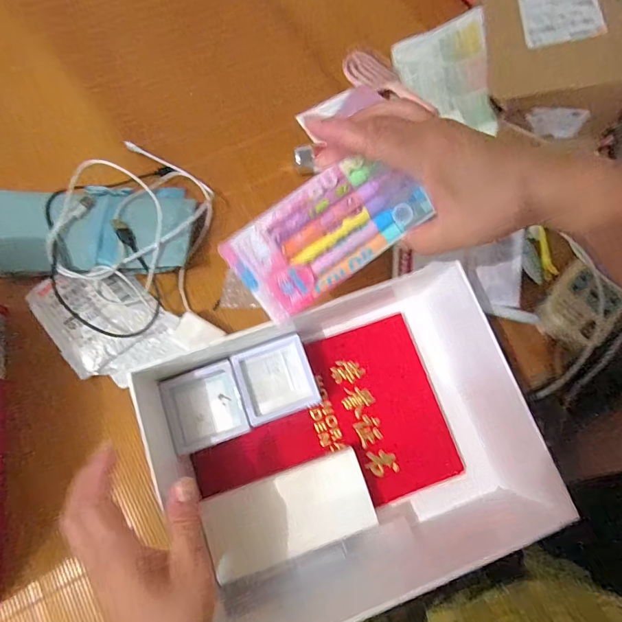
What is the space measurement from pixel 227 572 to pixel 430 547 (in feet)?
0.633

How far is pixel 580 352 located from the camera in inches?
17.15

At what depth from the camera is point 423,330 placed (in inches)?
17.44

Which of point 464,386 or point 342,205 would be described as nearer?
point 342,205

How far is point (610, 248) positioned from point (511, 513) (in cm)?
27.1

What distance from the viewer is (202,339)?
1.379 ft

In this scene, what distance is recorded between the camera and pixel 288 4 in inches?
24.51

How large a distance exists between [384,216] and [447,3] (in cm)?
53.0

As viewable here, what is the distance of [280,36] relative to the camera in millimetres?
594

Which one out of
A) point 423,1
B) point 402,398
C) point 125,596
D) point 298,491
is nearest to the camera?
point 125,596

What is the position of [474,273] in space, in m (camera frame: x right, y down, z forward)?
(0.187, -0.043, 0.460)

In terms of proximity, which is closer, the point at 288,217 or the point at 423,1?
the point at 288,217

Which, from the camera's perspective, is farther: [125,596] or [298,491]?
[298,491]

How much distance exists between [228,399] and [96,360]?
0.148 metres

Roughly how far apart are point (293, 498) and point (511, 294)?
316 millimetres

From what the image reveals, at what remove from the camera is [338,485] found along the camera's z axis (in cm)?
37.4

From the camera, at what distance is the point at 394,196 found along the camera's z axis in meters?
0.301

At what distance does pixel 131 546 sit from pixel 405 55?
64.3 centimetres

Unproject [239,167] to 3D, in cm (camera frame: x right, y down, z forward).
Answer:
(-9.1, -18.3, 51.2)

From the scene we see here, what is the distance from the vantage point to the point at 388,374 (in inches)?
16.62

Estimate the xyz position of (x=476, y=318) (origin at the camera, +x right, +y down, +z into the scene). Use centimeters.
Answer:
(14.4, 0.7, 35.0)

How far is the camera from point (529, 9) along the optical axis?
447 millimetres

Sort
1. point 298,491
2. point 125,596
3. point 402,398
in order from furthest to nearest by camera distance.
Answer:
point 402,398 > point 298,491 > point 125,596
